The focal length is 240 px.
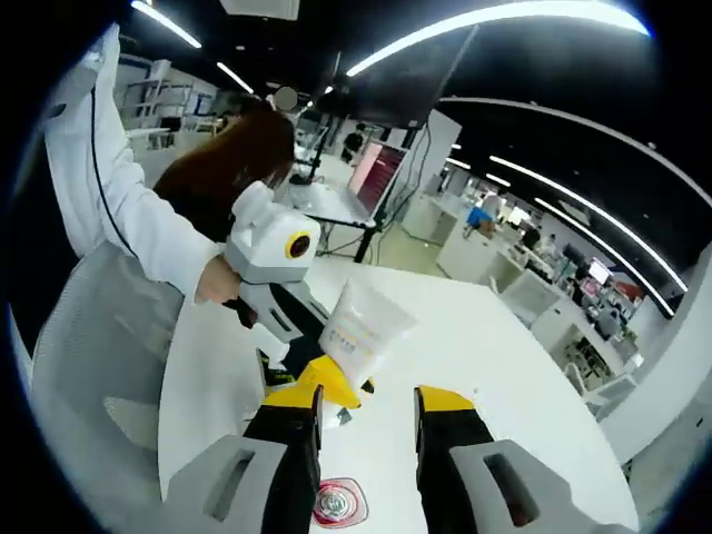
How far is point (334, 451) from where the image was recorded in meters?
0.260

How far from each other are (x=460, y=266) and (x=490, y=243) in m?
0.522

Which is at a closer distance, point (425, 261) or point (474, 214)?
point (474, 214)

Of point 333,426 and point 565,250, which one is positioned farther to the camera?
point 565,250

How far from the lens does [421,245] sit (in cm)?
383.4

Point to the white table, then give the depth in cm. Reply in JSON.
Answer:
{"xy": [445, 344], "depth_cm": 56.8}

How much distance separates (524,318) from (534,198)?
14.597 feet

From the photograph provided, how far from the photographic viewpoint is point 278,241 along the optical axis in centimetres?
17.4

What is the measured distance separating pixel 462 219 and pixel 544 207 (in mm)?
3387

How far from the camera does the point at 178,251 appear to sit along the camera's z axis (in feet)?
0.559

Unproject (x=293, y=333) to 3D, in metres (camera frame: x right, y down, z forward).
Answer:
(-0.059, 0.043, 0.169)

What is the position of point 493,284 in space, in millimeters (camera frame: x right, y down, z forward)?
(1021, 58, 1770)

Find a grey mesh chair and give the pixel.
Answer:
[95, 367]

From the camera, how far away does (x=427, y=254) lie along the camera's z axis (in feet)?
11.794

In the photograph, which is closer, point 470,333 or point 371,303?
point 371,303

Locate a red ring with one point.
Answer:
(334, 501)

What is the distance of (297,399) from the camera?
8.7cm

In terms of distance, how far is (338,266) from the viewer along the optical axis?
2.257 feet

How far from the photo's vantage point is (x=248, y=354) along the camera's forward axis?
33.6cm

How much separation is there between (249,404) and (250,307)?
198 mm
